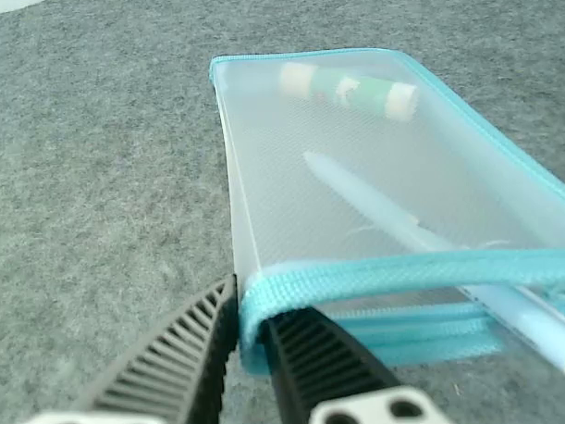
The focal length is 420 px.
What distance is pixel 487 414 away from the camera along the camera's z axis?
5.97 inches

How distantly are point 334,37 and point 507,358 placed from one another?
0.643 ft

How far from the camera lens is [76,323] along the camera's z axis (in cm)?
18.5

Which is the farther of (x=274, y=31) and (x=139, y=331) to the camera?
(x=274, y=31)

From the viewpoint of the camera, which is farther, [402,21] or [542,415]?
[402,21]

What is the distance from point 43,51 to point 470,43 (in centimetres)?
27.0

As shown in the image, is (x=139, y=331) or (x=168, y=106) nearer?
(x=139, y=331)

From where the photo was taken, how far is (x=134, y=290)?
0.190 meters

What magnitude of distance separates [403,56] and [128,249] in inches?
7.16

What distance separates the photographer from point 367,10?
26.0 cm

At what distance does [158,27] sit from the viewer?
0.282 m

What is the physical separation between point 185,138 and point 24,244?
9.6 centimetres

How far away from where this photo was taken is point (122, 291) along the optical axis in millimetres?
190

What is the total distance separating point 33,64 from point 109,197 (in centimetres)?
13.1

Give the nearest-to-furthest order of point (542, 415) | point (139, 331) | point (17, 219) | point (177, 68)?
point (542, 415)
point (139, 331)
point (17, 219)
point (177, 68)

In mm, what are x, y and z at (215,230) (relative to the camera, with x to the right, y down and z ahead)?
(-32, 9, 200)

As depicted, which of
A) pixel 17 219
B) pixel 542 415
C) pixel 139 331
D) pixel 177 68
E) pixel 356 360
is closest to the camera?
pixel 356 360

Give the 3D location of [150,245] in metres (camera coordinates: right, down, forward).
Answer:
(-0.063, 0.016, 0.200)

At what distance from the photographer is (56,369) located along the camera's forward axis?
0.176m

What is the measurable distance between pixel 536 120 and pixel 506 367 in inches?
4.81

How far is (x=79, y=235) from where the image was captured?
207 mm

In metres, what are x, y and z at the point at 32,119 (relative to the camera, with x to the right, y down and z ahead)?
(-0.148, -0.055, 0.250)

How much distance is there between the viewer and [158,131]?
0.234 m
